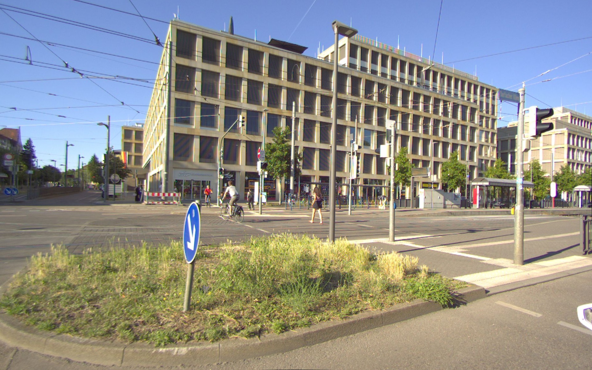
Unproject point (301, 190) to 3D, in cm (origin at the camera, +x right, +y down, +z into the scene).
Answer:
(47, 46, 4217)

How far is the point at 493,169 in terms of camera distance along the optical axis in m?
53.3

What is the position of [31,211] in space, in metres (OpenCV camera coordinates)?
(-14.12, 1.26, 16.07)

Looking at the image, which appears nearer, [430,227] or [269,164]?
[430,227]

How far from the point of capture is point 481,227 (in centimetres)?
1336

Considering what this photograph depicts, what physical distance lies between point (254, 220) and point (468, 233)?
349 inches

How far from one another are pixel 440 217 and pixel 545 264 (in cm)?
1266

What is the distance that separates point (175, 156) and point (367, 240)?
29935 millimetres

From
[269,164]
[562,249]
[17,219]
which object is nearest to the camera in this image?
[562,249]

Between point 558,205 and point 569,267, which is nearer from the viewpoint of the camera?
point 569,267

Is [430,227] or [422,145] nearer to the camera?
[430,227]

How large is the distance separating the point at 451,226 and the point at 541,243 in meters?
5.02

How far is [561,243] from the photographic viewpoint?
8.74 metres

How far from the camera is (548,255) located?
7.09 metres

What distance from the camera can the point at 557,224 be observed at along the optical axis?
13927mm

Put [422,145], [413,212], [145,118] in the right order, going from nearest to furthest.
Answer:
[413,212] → [422,145] → [145,118]

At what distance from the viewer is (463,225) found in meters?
14.4

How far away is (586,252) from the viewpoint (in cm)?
739

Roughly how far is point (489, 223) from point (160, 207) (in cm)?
2029

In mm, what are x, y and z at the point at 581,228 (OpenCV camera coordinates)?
(7060, 979, 7570)

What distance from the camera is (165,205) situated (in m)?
24.2

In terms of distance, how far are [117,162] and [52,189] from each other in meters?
13.8

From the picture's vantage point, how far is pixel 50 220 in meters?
12.6
